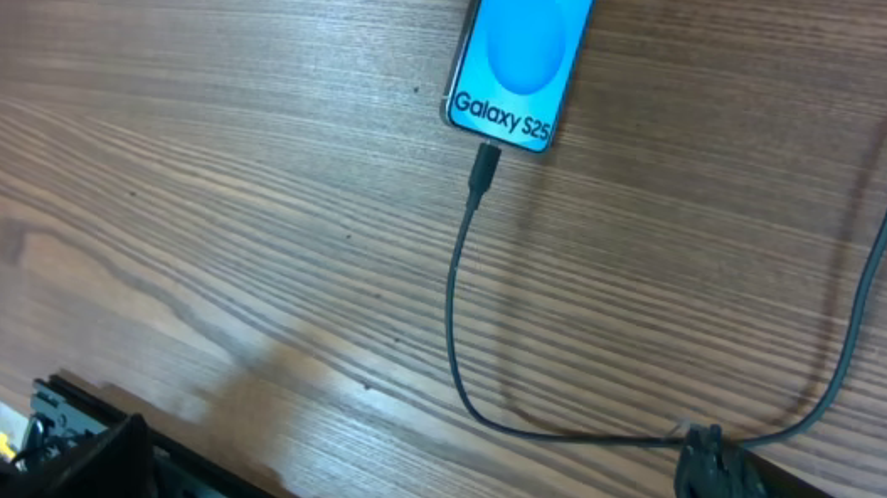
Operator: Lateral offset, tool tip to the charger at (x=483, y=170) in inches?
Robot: 1.5 to the right
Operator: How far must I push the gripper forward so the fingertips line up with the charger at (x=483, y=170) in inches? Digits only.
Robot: 9.2
